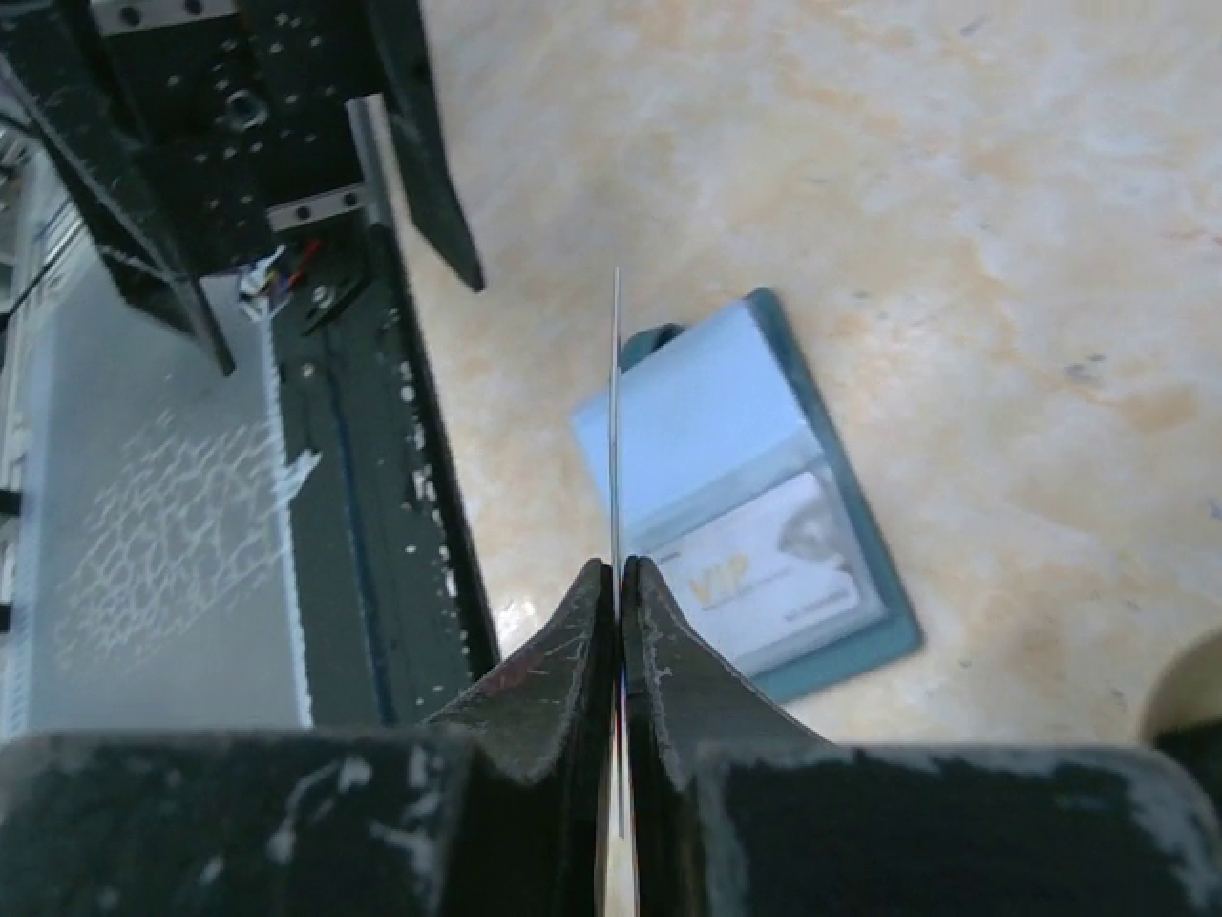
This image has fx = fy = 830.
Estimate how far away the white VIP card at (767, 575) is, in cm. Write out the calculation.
Physical span ≈ 5.8 cm
Endpoints: (734, 511), (807, 650)
Apparent span = √((807 - 734)² + (650 - 511)²) = 157 px
Distance from the camera = focal length × physical span / apparent span = 830 × 5.8 / 157 = 30.7 cm
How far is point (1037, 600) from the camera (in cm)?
25.8
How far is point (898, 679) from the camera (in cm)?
27.6
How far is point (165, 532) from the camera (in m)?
0.60
